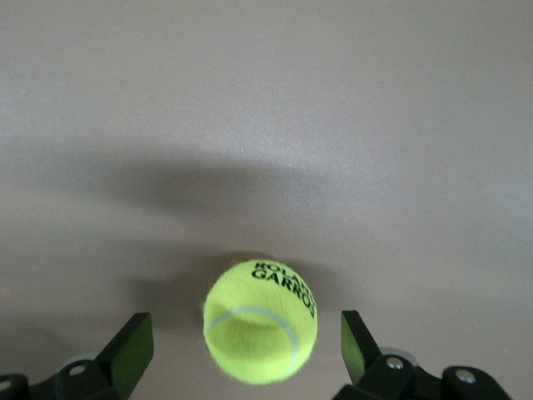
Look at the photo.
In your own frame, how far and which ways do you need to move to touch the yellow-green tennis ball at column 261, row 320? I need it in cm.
right by 0.7 cm, down by 0.2 cm and forward by 0.1 cm

